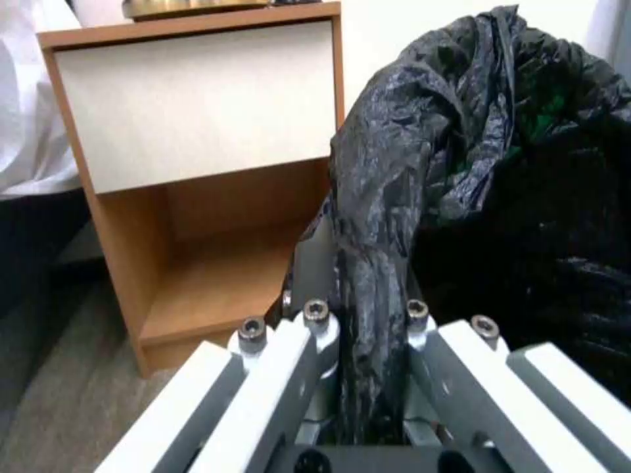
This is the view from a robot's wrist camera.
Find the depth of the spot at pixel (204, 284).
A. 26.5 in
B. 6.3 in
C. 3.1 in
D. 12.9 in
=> A
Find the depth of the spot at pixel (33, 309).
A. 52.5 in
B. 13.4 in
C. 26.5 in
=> C
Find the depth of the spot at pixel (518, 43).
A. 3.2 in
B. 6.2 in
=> B
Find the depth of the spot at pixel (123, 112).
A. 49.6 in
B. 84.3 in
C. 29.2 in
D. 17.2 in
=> D
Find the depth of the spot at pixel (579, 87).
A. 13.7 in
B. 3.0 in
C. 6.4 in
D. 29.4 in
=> C
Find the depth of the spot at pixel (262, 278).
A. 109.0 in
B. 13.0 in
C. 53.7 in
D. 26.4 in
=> D
